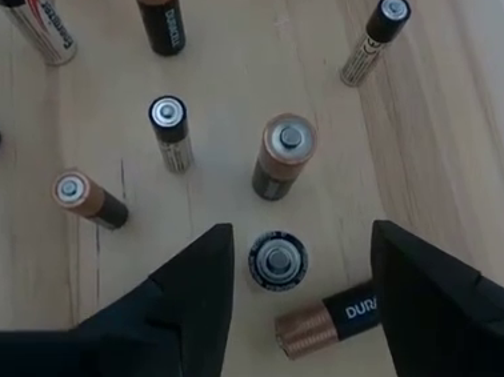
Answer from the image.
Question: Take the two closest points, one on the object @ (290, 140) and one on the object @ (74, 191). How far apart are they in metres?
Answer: 0.04 m

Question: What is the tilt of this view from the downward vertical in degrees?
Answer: 13 degrees

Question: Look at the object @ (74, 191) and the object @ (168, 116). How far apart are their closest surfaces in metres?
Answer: 0.02 m

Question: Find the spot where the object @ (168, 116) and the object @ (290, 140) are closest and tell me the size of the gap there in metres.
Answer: 0.02 m

